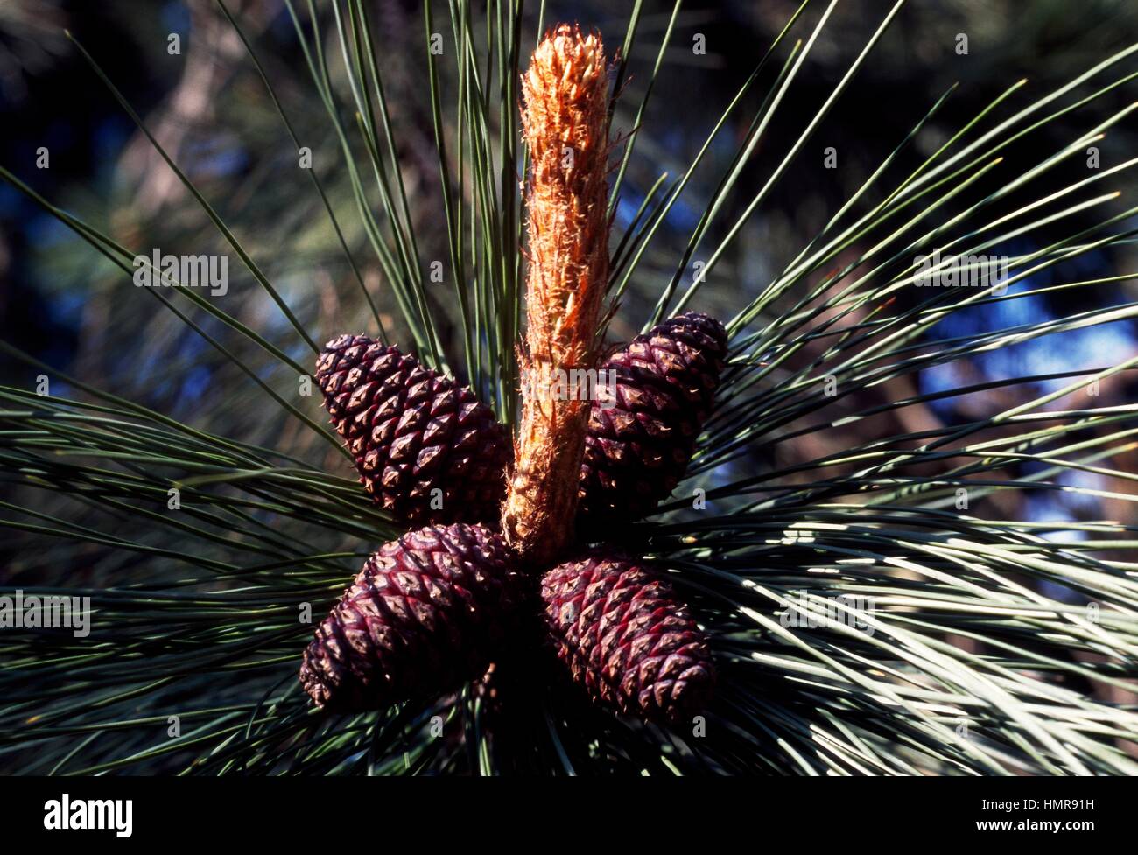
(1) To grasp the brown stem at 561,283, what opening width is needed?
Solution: About 2.2 centimeters.
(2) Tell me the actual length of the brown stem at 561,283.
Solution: About 16.0 centimeters.
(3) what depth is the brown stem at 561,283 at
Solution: About 45.5 centimeters.
